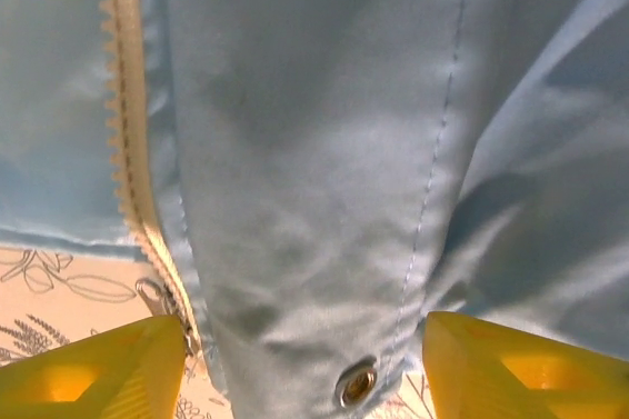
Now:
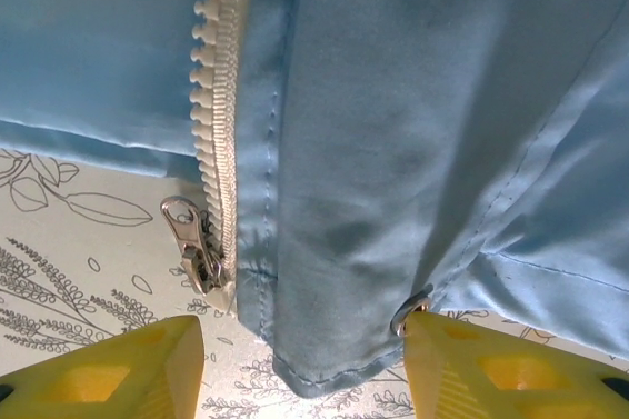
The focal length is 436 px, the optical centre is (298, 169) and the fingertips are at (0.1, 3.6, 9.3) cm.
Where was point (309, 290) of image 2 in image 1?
[238, 366]
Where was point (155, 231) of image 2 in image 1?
[137, 306]
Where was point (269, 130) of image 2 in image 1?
[184, 229]
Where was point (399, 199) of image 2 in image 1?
[289, 287]
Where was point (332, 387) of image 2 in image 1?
out of view
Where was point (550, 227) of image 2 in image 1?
[486, 294]
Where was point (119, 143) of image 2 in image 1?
[83, 243]
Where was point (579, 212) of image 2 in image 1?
[510, 279]
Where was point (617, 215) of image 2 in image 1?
[547, 280]
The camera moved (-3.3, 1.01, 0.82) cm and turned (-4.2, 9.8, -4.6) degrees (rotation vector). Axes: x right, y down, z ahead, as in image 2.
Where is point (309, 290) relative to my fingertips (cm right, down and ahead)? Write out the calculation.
Match in image 1: (238, 366)
Lens distortion: small
Without the rotation = (238, 366) rotated by (4.2, -9.8, 4.6) degrees = (148, 327)
Shift in x = 148 - 309 = -161 px
Pixels from centre = 148 - 298 = -150 px
Depth = (focal length × move right - pixels from centre × move ahead) / shift = (436 × (-3.3) - (-150) × 0.82) / (-161) = (-1438.8 - (-123)) / (-161) = -1315.8 / (-161) = 8.2 cm
Right of the camera = (x - centre x) × depth / focal length = (309 - 298) × 8.2 / 436 = 0.2 cm
Down from the camera = (y - centre y) × depth / focal length = (290 - 169) × 8.2 / 436 = 2.3 cm
From the fingertips = (right, down, depth) - fingertips = (0.2, 2.3, 8.2) - (0.1, 3.6, 9.3) = (0.1, -1.3, -1.1) cm
If I closed now, would that point be between the fingertips? maybe
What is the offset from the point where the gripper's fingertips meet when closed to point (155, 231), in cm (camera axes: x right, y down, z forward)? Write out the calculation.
Match in image 1: (137, 306)
Lens distortion: small
Without the rotation = (137, 306) rotated by (4.2, -9.8, 4.6) degrees = (40, 264)
Shift in x = 40 - 155 = -115 px
Pixels from centre = 40 - 298 = -258 px
Depth = (focal length × move right - pixels from centre × move ahead) / shift = (436 × (-3.3) - (-258) × 0.82) / (-115) = (-1438.8 - (-211.56)) / (-115) = -1227.24 / (-115) = 10.7 cm
Right of the camera = (x - centre x) × depth / focal length = (155 - 298) × 10.7 / 436 = -3.5 cm
Down from the camera = (y - centre y) × depth / focal length = (231 - 169) × 10.7 / 436 = 1.5 cm
From the fingertips = (right, down, depth) - fingertips = (-3.5, 1.5, 10.7) - (0.1, 3.6, 9.3) = (-3.6, -2.1, 1.4) cm
If I closed now, would that point be between the fingertips? no
